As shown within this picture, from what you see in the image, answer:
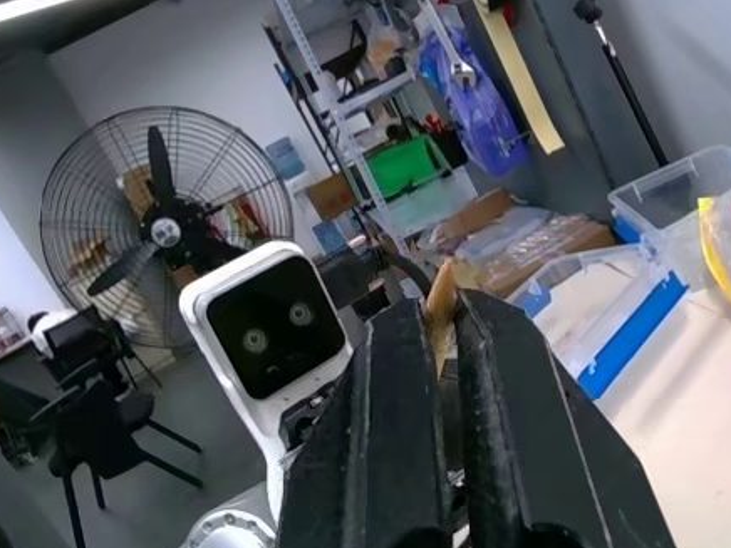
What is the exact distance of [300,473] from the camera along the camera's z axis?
0.218ft

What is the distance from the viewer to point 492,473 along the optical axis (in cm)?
6.7

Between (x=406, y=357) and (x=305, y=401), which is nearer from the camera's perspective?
(x=406, y=357)

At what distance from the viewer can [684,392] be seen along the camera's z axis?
0.462 metres

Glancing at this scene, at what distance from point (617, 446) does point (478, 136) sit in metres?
1.326

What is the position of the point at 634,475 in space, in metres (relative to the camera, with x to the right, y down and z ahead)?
(0.026, 0.020, 0.063)

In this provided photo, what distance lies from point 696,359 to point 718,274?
0.077 meters

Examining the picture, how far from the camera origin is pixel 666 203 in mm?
727

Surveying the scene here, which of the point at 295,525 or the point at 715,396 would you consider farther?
the point at 715,396

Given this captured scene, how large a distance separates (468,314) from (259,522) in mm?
228

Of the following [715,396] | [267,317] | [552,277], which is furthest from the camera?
[552,277]

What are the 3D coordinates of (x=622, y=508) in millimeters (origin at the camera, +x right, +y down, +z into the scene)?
(24, 22, 60)

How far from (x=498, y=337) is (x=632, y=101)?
958mm

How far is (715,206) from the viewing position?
21.21 inches

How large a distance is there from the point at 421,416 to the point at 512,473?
0.036ft

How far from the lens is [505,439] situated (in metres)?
0.065

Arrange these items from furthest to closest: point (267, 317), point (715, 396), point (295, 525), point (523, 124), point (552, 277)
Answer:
point (523, 124), point (552, 277), point (715, 396), point (267, 317), point (295, 525)

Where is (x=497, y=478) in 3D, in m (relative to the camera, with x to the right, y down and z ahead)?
(0.013, 0.020, 0.065)

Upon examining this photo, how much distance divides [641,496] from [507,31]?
1.163 m

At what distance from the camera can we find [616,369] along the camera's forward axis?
46.0 centimetres

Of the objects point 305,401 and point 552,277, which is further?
point 552,277

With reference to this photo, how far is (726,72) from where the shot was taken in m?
0.942

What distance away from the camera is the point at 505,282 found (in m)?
1.232
